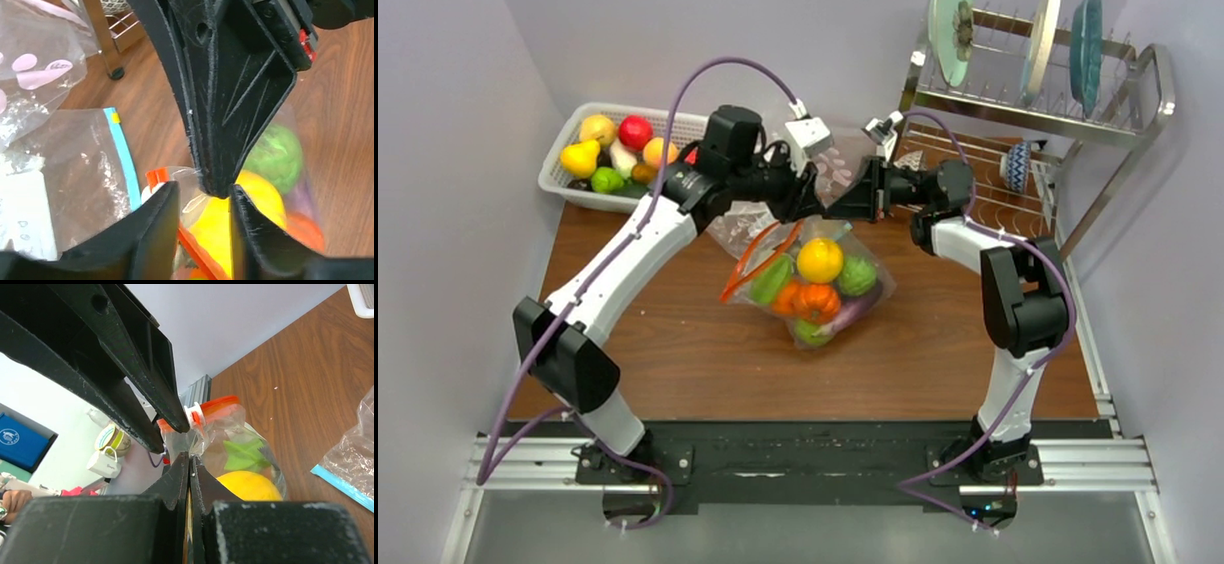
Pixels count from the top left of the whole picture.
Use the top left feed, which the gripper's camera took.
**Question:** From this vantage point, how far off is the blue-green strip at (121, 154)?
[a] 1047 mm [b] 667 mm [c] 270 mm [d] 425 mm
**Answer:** [d]

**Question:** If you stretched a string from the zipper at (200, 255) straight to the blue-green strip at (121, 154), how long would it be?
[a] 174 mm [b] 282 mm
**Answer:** [b]

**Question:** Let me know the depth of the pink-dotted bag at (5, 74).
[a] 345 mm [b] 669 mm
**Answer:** [a]

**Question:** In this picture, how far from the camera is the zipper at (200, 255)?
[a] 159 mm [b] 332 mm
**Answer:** [a]

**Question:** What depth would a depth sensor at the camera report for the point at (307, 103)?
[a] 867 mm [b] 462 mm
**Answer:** [b]

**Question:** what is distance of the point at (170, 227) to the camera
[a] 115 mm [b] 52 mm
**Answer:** [a]

